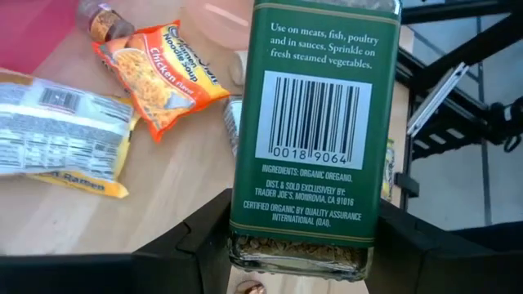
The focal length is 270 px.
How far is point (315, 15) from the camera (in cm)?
7.2
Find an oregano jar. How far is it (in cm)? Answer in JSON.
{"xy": [315, 122], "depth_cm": 7.2}
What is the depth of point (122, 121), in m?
0.293
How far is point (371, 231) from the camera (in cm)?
7.3
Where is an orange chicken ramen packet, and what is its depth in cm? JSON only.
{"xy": [159, 69], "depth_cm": 31.5}
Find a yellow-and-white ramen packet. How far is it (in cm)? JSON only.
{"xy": [57, 131], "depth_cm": 24.3}
